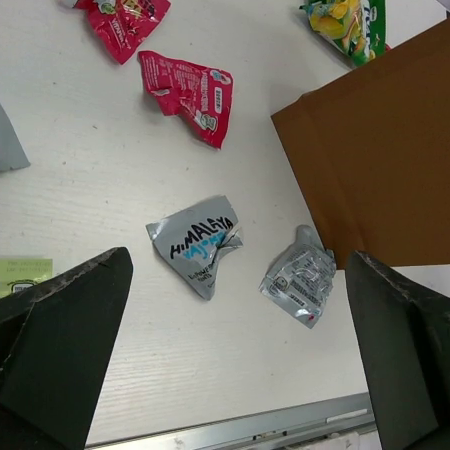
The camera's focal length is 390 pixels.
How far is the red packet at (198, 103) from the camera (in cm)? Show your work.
Physical size ≈ 8.9 cm
Edge pixels: (145, 89), (229, 111)
Size in the image = √((229 − 145)² + (111 − 89)²) = 87 px
Depth = focal length × physical size / size in the image = 390 × 8.9 / 87 = 39.9 cm
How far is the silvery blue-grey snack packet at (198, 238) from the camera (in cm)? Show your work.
Physical size ≈ 7.4 cm
Edge pixels: (186, 209), (215, 278)
Size in the image = √((215 − 186)² + (278 − 209)²) = 75 px
Depth = focal length × physical size / size in the image = 390 × 7.4 / 75 = 38.5 cm
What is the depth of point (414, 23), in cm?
70.4
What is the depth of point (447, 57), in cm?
30.9
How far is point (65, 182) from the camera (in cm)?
32.7
